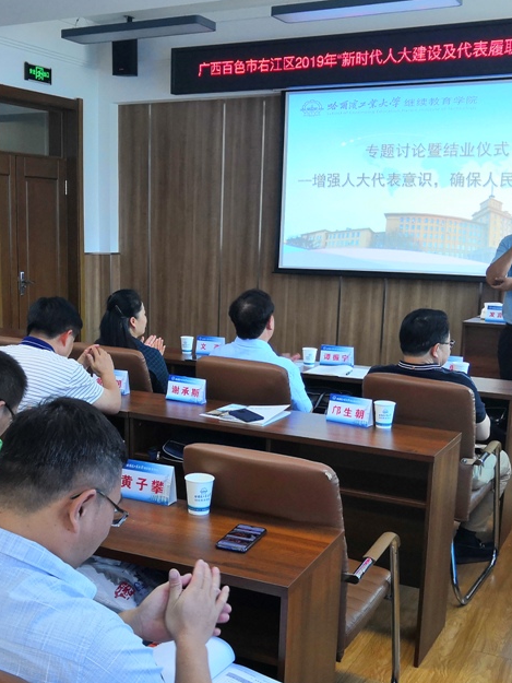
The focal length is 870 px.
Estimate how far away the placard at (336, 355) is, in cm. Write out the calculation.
Endpoints: (318, 355), (354, 357)
Actual size ≈ 19.1 cm
Size in the image = √((354 − 318)² + (357 − 355)²) = 36 px
Distance = focal length × actual size ÷ size in the image = 870 × 19.1 ÷ 36 = 461.6 cm
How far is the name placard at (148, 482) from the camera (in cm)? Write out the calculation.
Endpoints: (121, 482), (176, 482)
Actual size ≈ 14.8 cm
Size in the image = 176 − 121 = 55 px
Distance = focal length × actual size ÷ size in the image = 870 × 14.8 ÷ 55 = 234.1 cm
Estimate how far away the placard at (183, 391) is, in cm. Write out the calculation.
Endpoints: (167, 387), (206, 392)
Actual size ≈ 16.6 cm
Size in the image = √((206 − 167)² + (392 − 387)²) = 39 px
Distance = focal length × actual size ÷ size in the image = 870 × 16.6 ÷ 39 = 370.3 cm
